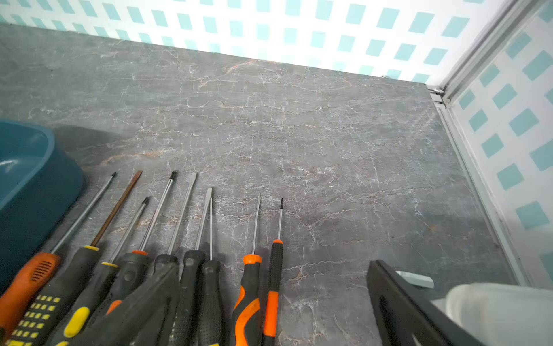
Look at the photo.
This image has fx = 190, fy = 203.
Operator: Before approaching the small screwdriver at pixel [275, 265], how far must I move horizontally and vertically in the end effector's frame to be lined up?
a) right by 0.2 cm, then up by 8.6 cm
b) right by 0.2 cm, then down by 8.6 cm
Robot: b
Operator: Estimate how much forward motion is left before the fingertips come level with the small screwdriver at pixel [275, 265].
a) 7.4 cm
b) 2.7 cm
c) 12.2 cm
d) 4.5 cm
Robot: a
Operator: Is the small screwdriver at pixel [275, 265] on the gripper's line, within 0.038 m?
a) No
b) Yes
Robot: a
